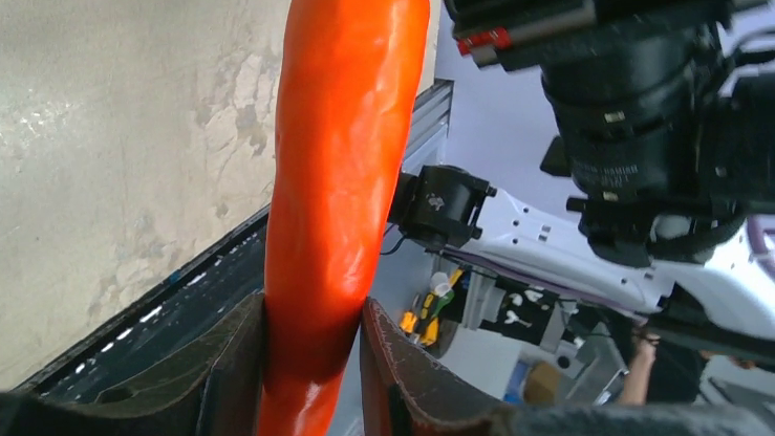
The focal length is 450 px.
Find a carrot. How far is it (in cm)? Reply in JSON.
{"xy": [359, 15], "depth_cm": 10.4}
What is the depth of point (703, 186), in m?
0.20
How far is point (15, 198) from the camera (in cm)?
23.2
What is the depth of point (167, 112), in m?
0.30
